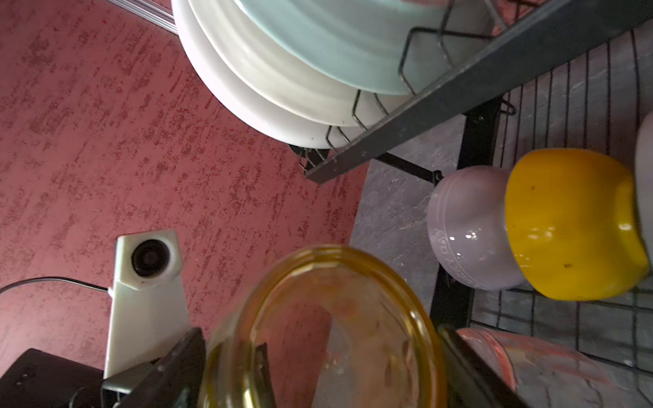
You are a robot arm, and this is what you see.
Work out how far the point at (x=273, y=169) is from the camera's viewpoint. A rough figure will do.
30 inches

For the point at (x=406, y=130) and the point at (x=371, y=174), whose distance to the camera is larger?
the point at (x=371, y=174)

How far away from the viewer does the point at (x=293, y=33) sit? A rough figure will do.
5 inches

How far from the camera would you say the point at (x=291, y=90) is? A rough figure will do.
7 inches

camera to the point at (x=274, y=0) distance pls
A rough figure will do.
5 inches

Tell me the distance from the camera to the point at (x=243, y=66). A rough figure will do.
6 inches

